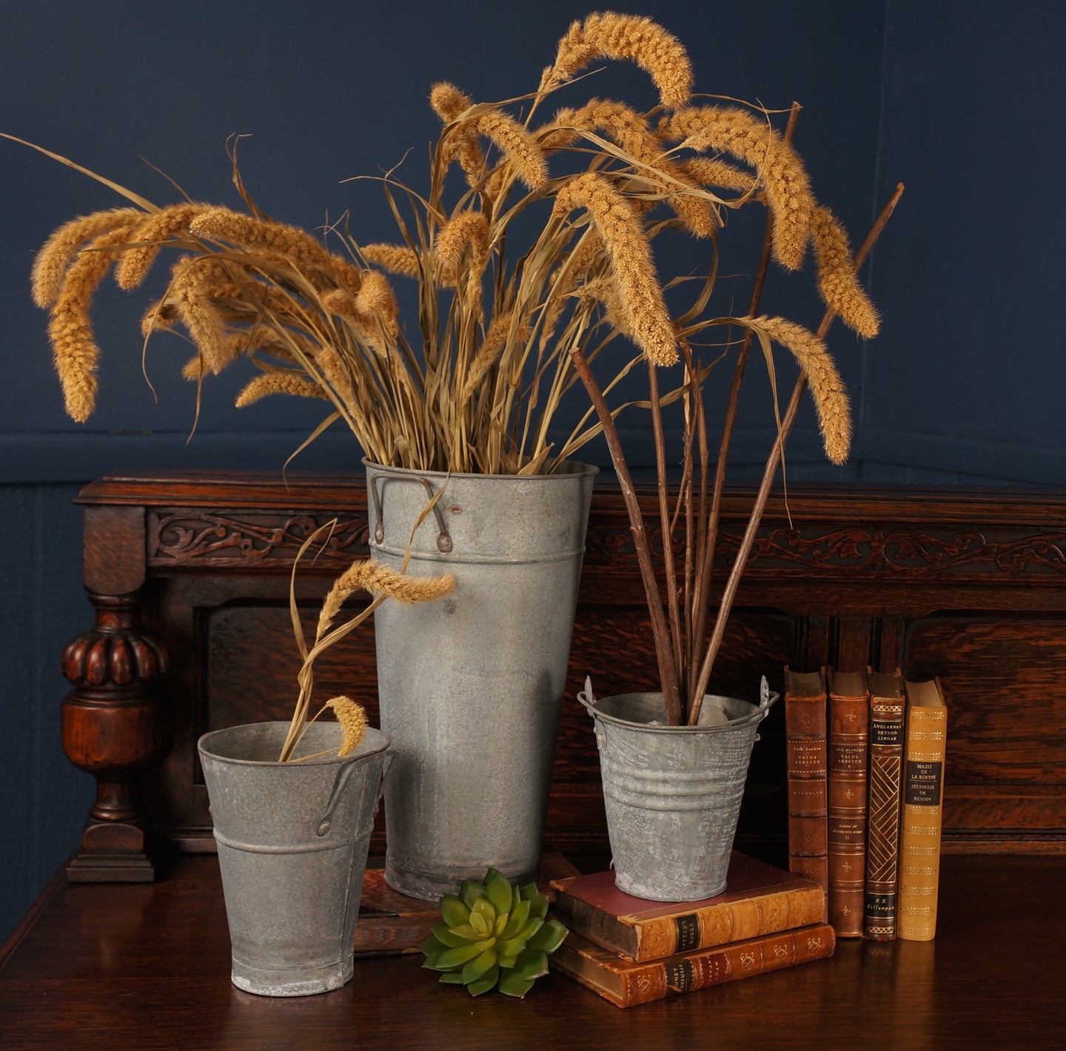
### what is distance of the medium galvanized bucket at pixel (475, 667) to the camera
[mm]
1285 mm

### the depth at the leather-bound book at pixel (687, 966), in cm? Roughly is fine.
124 cm

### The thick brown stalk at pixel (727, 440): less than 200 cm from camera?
yes

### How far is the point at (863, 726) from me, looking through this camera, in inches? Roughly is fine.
53 in

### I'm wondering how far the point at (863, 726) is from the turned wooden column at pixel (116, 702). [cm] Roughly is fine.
54 cm

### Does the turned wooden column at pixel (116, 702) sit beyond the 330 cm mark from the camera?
no

